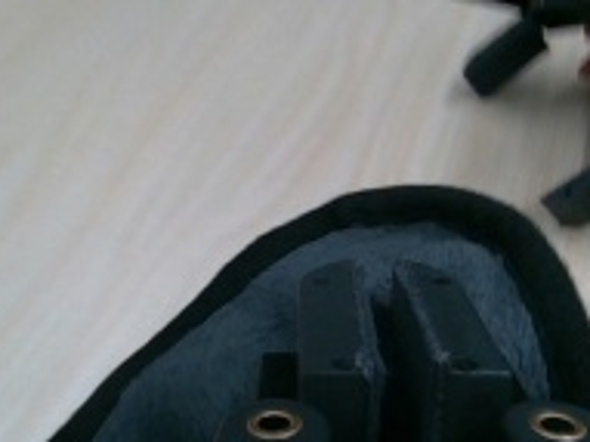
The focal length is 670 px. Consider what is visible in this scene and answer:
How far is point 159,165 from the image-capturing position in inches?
11.79

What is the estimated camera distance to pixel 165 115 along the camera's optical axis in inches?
12.77

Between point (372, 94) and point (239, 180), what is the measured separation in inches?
3.61

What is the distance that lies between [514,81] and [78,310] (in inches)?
9.72

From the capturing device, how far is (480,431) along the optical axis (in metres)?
0.076

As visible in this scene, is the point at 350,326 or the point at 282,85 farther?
the point at 282,85

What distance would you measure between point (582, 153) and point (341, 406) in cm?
27.8

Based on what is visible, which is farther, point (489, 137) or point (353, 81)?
point (353, 81)

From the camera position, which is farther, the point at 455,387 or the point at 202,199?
the point at 202,199

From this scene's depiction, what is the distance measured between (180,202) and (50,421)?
0.106 m

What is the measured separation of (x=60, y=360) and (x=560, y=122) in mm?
256

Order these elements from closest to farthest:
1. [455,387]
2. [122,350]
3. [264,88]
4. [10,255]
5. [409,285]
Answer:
[455,387] → [409,285] → [122,350] → [10,255] → [264,88]

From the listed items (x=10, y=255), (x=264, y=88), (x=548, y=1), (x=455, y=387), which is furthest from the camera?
(x=264, y=88)

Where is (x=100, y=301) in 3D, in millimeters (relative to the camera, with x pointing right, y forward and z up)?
(-71, 246, -30)

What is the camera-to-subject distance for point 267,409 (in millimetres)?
72

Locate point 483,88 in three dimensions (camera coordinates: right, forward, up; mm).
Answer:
(94, 338, 66)

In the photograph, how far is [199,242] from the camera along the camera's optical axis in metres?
0.268

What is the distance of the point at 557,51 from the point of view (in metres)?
0.375

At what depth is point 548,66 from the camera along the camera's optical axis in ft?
1.200

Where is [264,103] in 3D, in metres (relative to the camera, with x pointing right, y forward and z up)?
(-0.015, 0.334, 0.057)

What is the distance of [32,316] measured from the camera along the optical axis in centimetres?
24.1

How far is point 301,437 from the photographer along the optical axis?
0.068 m

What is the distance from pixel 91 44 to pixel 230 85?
0.268 ft
